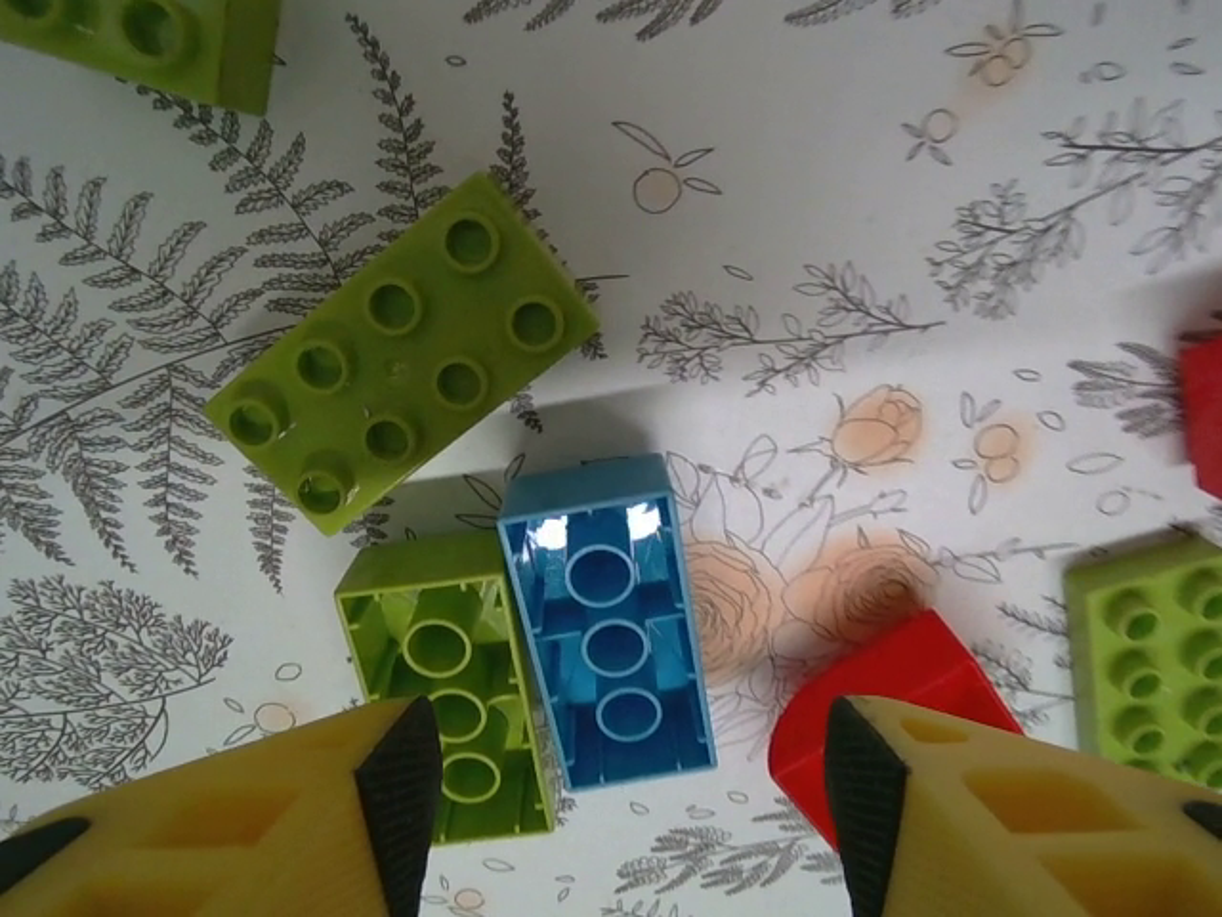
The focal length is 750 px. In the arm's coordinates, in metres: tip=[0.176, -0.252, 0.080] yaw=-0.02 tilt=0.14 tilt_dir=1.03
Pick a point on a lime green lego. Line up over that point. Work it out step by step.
Lime green lego: pixel (197, 48)
Where the gripper would land: (611, 565)
Offset right in the picture ≈ -0.059 m
Offset up in the picture ≈ 0.086 m
Picture right, in the arm's axes = (cos(yaw), sin(yaw)) = (cos(-0.02), sin(-0.02)) = (1.000, -0.020)
Picture up, in the arm's axes = (-sin(yaw), cos(yaw)) = (0.020, 1.000)
Move = offset right × picture right + offset up × picture up = -0.059 × (1.000, -0.020) + 0.086 × (0.020, 1.000) = (-0.057, 0.087) m
New position = tip + move = (0.176, -0.252) + (-0.057, 0.087) = (0.119, -0.165) m
Distance to move = √((-0.057)² + 0.087²) = 0.104 m
Lined up before moving (within 0.02 m)? 0.104 ≥ 0.02, so no
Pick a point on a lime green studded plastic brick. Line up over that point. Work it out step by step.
Lime green studded plastic brick: pixel (464, 310)
Where the gripper would land: (611, 565)
Offset right in the picture ≈ -0.023 m
Offset up in the picture ≈ 0.047 m
Picture right, in the arm's axes = (cos(yaw), sin(yaw)) = (cos(-0.02), sin(-0.02)) = (1.000, -0.020)
Picture up, in the arm's axes = (-sin(yaw), cos(yaw)) = (0.020, 1.000)
Move = offset right × picture right + offset up × picture up = -0.023 × (1.000, -0.020) + 0.047 × (0.020, 1.000) = (-0.022, 0.047) m
New position = tip + move = (0.176, -0.252) + (-0.022, 0.047) = (0.154, -0.205) m
Distance to move = √((-0.022)² + 0.047²) = 0.052 m
Lined up before moving (within 0.02 m)? 0.052 ≥ 0.02, so no
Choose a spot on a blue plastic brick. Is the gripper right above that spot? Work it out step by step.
Blue plastic brick: pixel (592, 545)
Where the gripper would land: (611, 565)
Offset right in the picture ≈ -0.004 m
Offset up in the picture ≈ 0.005 m
Picture right, in the arm's axes = (cos(yaw), sin(yaw)) = (cos(-0.02), sin(-0.02)) = (1.000, -0.020)
Picture up, in the arm's axes = (-sin(yaw), cos(yaw)) = (0.020, 1.000)
Move = offset right × picture right + offset up × picture up = -0.004 × (1.000, -0.020) + 0.005 × (0.020, 1.000) = (-0.004, 0.005) m
New position = tip + move = (0.176, -0.252) + (-0.004, 0.005) = (0.172, -0.247) m
Distance to move = √((-0.004)² + 0.005²) = 0.006 m
Lined up (within 0.02 m)? 0.006 < 0.02, so yes
